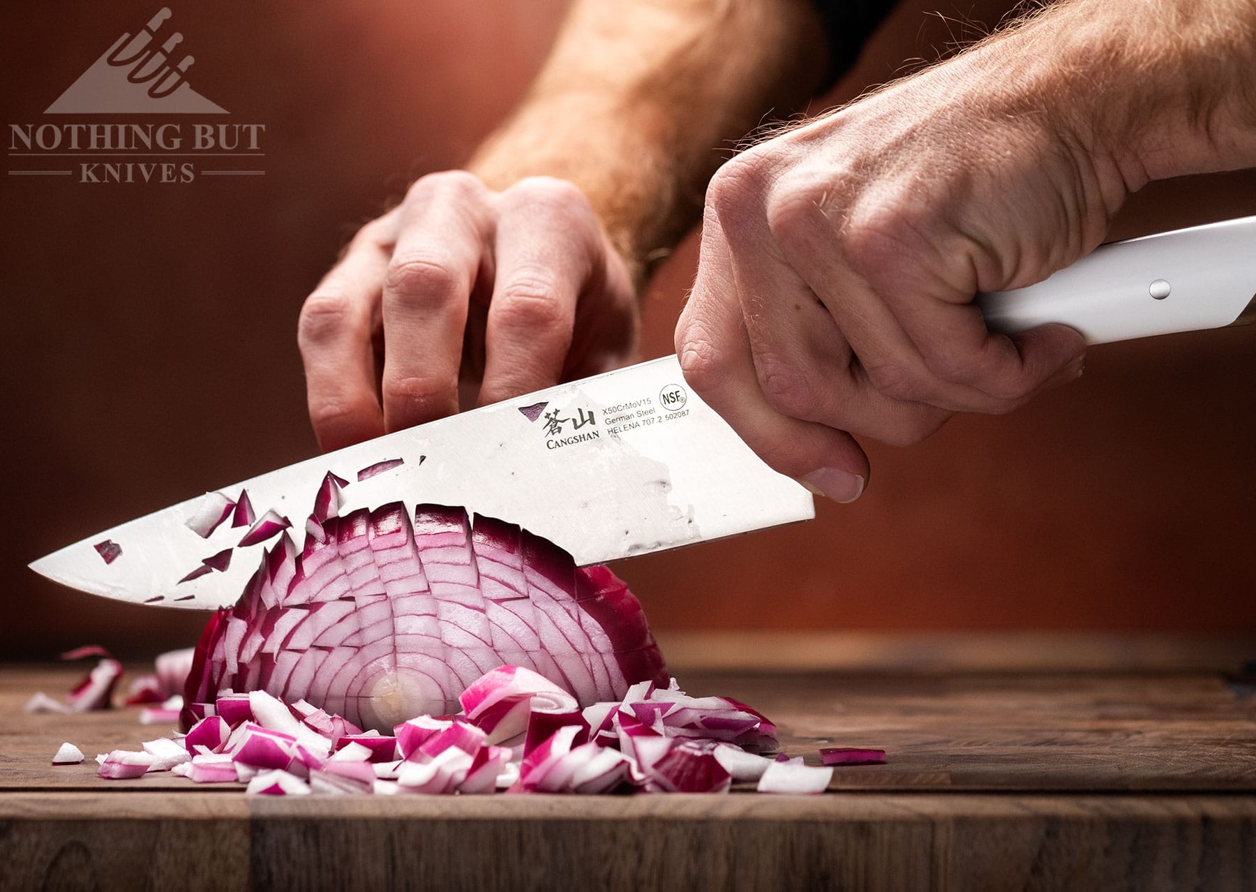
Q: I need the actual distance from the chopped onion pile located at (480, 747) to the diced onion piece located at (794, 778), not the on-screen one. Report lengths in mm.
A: It comes to 69 mm.
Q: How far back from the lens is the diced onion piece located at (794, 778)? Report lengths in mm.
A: Depth: 382 mm.
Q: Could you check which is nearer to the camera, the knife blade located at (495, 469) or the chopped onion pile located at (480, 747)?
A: The chopped onion pile is closer.
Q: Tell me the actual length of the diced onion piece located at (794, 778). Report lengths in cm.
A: About 1.6 cm, I think.
